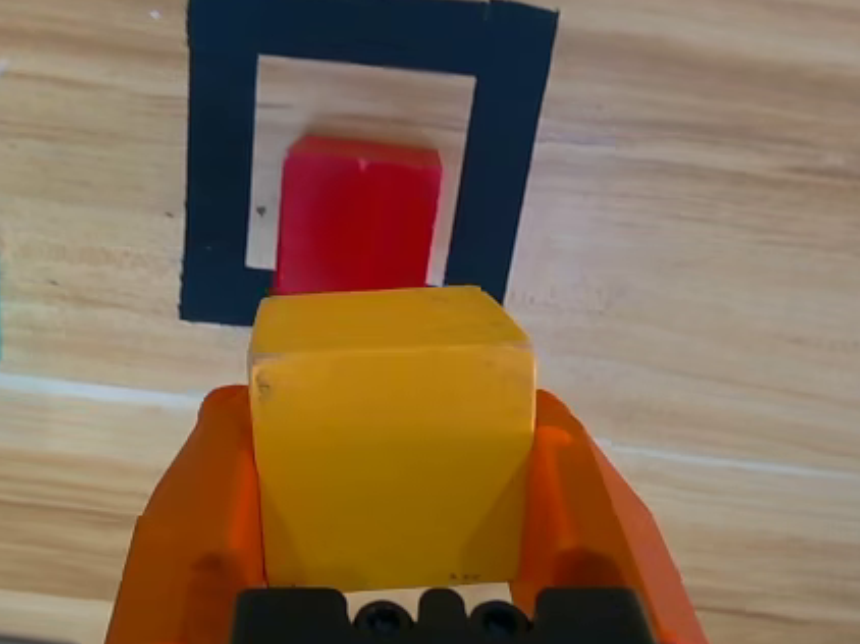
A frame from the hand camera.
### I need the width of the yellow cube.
Roughly 41 millimeters.

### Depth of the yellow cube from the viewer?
Roughly 114 millimeters.

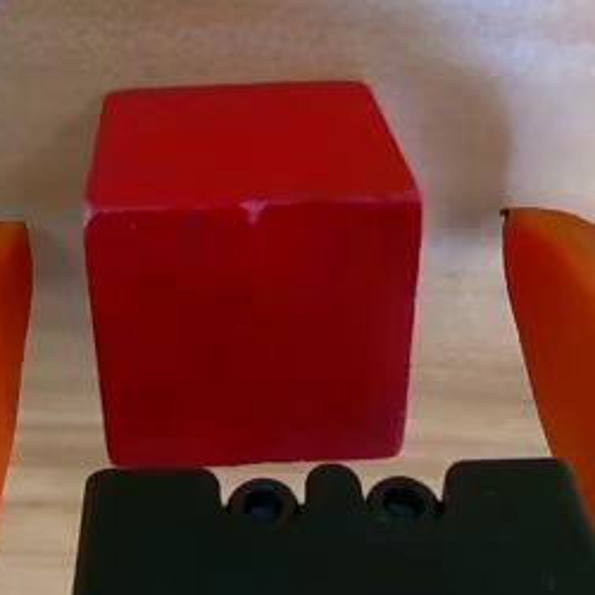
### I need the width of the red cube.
Roughly 38 millimeters.

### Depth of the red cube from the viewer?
Roughly 105 millimeters.

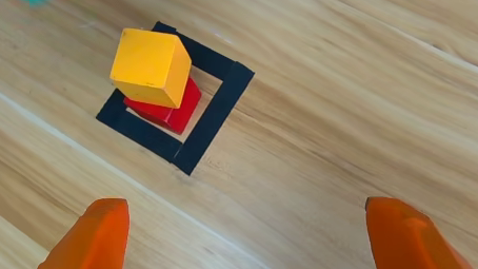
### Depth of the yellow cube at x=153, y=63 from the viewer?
Roughly 272 millimeters.

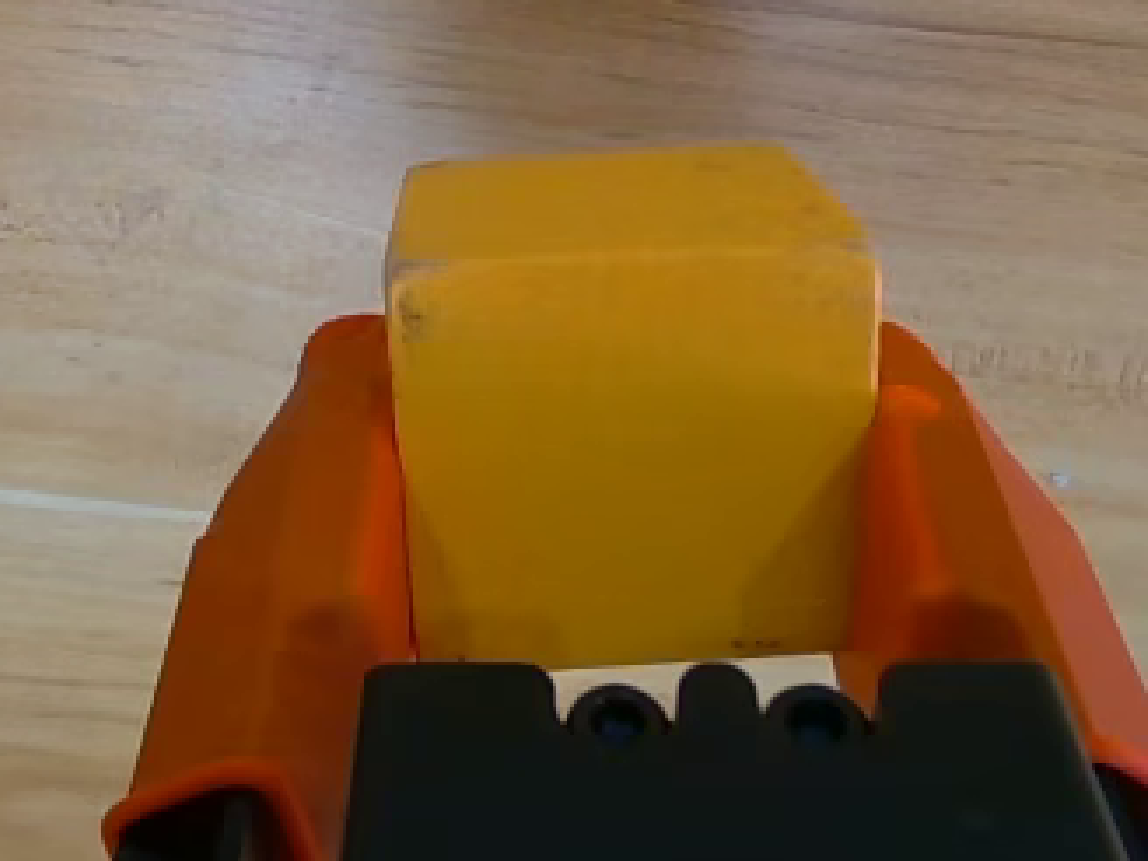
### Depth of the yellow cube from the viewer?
Roughly 113 millimeters.

